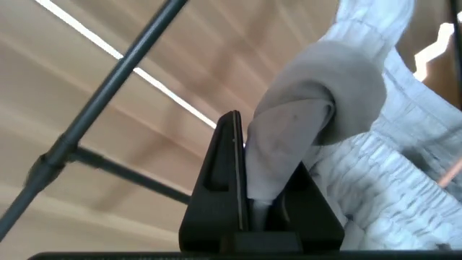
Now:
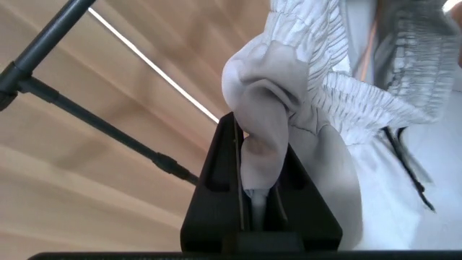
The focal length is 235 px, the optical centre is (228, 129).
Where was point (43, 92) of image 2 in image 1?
[89, 158]
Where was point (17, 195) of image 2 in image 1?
[60, 239]
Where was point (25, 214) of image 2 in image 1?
hidden
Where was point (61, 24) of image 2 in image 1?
[104, 91]
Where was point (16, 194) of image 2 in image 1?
[58, 238]
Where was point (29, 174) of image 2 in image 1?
[70, 218]
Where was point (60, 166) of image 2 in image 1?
[97, 208]
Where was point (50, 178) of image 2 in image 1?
[89, 220]
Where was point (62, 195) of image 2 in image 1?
[100, 234]
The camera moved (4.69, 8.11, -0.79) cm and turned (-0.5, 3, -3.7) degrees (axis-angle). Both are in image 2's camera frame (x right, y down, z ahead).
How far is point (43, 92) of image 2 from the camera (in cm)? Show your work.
Match in image 1: (89, 158)
Lens distortion: small
With the camera's turn undone = (89, 158) rotated by (0.5, -3, 3.7) degrees = (70, 147)
Disparity in y = 147 - 92 = 55 px
Pixels from centre = 147 - 129 = 18 px
Depth = (focal length · move down - pixels from centre · move ahead) / disparity = (235 · 8.11 - 18 · (-0.79)) / 55 = (1905.85 - (-14.22)) / 55 = 1920.07 / 55 = 34.9 cm
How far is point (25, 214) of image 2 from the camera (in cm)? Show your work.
Match in image 1: hidden, so can't triangulate
Depth by eye ≈ 60.1 cm
